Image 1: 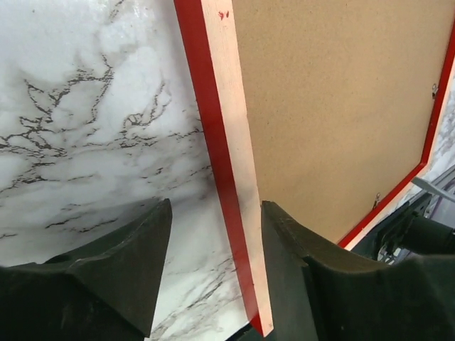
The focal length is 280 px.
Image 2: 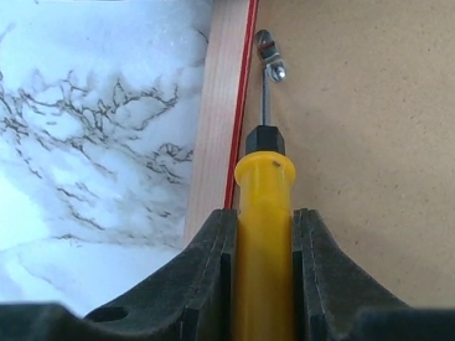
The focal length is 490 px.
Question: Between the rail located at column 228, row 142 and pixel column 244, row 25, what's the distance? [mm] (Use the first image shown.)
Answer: 57 mm

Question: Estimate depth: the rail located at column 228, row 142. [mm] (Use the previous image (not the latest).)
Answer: 143 mm

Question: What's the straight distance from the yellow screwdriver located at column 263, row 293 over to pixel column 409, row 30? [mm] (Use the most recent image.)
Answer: 143 mm

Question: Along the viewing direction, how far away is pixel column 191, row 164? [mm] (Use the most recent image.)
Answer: 222 mm

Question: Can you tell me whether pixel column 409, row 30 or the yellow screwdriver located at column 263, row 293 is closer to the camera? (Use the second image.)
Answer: the yellow screwdriver located at column 263, row 293

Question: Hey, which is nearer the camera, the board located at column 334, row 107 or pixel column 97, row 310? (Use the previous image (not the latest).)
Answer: pixel column 97, row 310

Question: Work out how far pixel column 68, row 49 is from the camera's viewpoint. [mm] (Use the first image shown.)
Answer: 101 mm

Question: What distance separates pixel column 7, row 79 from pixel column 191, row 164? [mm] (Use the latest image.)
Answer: 102 mm

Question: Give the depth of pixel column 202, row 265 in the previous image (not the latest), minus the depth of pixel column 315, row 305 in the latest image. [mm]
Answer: 111 mm

